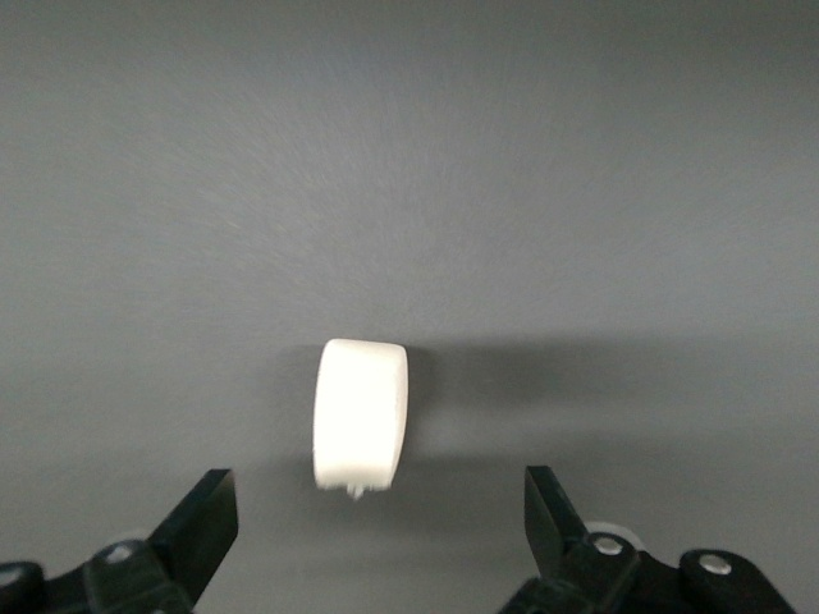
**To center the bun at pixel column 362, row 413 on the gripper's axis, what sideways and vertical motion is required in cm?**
Move 1 centimetre to the left and 2 centimetres up.

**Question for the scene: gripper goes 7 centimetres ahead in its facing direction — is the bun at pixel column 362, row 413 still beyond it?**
no

